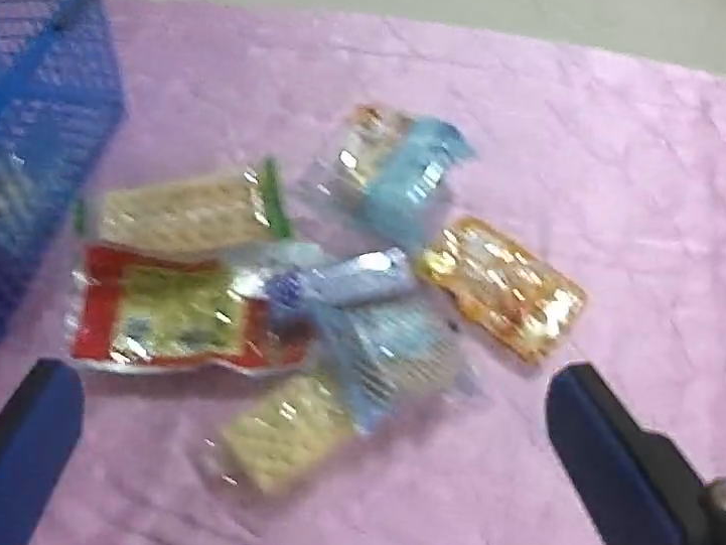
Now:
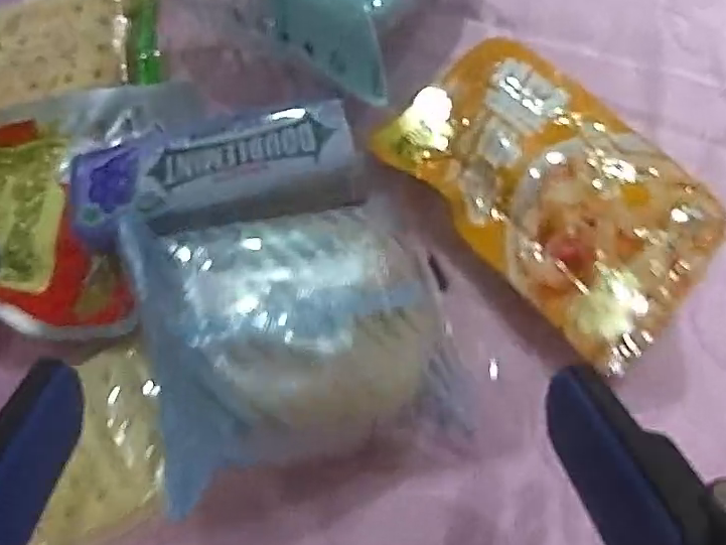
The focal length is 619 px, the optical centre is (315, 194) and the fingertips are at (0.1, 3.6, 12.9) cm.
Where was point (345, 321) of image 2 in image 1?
[424, 346]
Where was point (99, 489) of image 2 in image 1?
[303, 443]
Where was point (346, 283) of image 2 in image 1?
[422, 330]
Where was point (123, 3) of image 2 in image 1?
[257, 191]
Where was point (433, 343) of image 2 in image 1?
[458, 356]
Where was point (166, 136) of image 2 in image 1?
[314, 268]
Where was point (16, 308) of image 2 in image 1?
[232, 363]
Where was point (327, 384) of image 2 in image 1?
[422, 373]
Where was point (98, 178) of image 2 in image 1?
[280, 290]
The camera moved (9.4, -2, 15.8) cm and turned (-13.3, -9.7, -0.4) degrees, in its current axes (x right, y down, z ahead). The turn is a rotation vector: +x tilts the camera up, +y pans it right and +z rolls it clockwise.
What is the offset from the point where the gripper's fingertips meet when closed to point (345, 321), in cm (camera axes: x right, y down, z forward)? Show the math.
Match in image 1: (424, 346)
Lens distortion: small
Corrected for the turn = (424, 346) rotated by (13.3, 9.7, 0.4) degrees = (531, 204)
Disparity in x = 531 - 345 = 186 px
Pixels from centre = 531 - 315 = 216 px
Depth = (focal length * move right - pixels from centre * move ahead) / disparity = (619 * 9.4 - 216 * 15.8) / 186 = (5818.6 - 3412.8) / 186 = 2405.8 / 186 = 12.9 cm
Right of the camera = (x - centre x) * depth / focal length = (345 - 315) * 12.9 / 619 = 0.6 cm
Down from the camera = (y - centre y) * depth / focal length = (321 - 194) * 12.9 / 619 = 2.6 cm
From the fingertips = (right, down, depth) - fingertips = (0.6, 2.6, 12.9) - (0.1, 3.6, 12.9) = (0.5, -1.0, 0.0) cm
Between the fingers? yes
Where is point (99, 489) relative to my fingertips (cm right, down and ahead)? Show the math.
Match in image 1: (303, 443)
Lens distortion: too large to triangulate
Depth: about 13.2 cm
Right of the camera: about -5.3 cm
Down from the camera: about 7.2 cm
From the fingertips = (right, down, depth) - fingertips = (-5.3, 7.2, 13.2) - (0.1, 3.6, 12.9) = (-5.4, 3.6, 0.3) cm
Between the fingers? no
